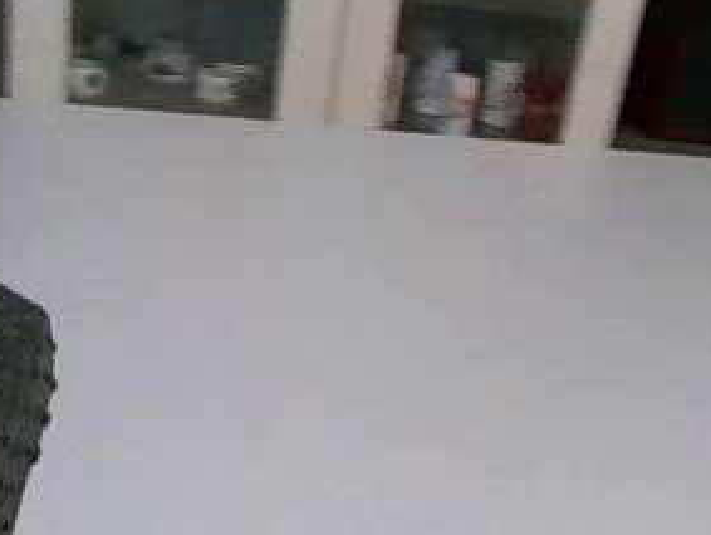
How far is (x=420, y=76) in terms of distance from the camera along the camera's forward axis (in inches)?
45.27

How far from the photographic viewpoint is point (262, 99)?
3.571ft

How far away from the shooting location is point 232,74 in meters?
1.074

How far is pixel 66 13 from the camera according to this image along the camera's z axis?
979 millimetres

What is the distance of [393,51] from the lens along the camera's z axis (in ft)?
3.722

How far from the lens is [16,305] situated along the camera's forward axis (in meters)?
0.096

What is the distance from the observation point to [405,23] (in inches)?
43.84
